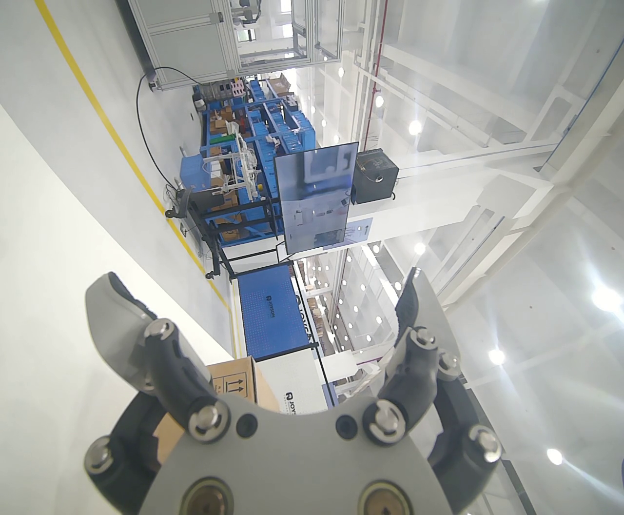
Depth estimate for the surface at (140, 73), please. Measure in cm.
Depth: 207.0 cm.

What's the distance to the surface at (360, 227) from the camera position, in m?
About 3.770 m from the camera.

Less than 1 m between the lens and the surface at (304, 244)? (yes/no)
No

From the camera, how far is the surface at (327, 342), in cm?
595.3 cm from the camera.

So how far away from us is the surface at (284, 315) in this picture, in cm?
Its depth is about 349.6 cm.

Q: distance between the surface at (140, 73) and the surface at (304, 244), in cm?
244.0 cm or so.

